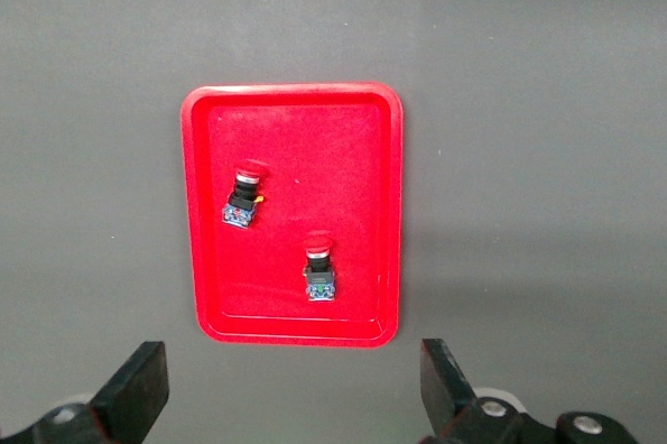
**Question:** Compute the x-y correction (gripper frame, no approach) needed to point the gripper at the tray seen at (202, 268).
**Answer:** 15.0 centimeters left / 5.9 centimeters down

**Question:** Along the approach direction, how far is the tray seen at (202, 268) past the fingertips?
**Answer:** 40.7 centimeters

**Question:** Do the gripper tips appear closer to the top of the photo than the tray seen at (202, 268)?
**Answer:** no

